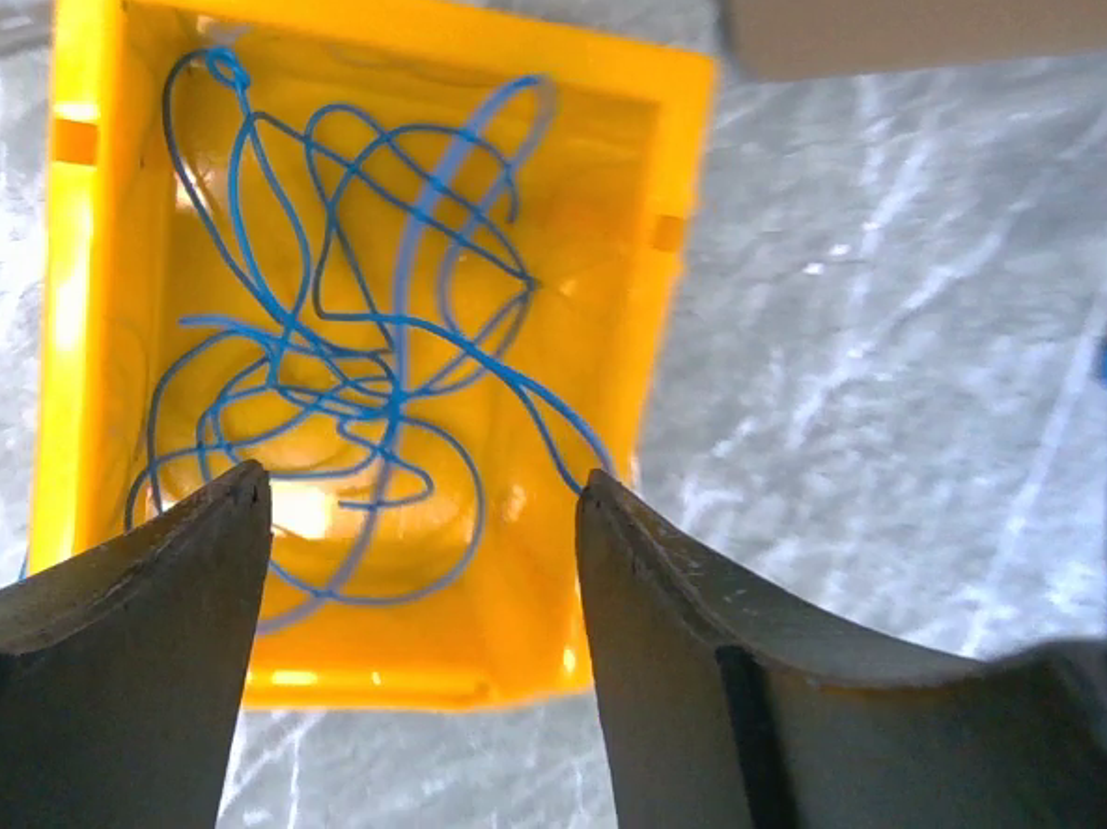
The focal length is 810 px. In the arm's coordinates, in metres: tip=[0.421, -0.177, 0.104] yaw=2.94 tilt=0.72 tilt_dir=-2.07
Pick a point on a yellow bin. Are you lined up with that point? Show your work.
Yellow bin: pixel (88, 307)
Where the gripper would land, going straight down: (361, 386)
Gap right in the image: about -0.058 m
Gap up in the image: about 0.032 m
Image right, in the arm's axes = (cos(yaw), sin(yaw)) = (cos(2.94), sin(2.94)) = (-0.980, 0.200)
Image up, in the arm's axes = (-sin(yaw), cos(yaw)) = (-0.200, -0.980)
Move = gap right * image right + gap up * image up = -0.058 * (-0.980, 0.200) + 0.032 * (-0.200, -0.980) = (0.050, -0.043) m
New position = tip + move = (0.421, -0.177) + (0.050, -0.043) = (0.471, -0.220) m
Distance to move = sqrt(0.050^2 + (-0.043)^2) = 0.066 m
Lined up (within 0.02 m)? 0.066 >= 0.02, so no
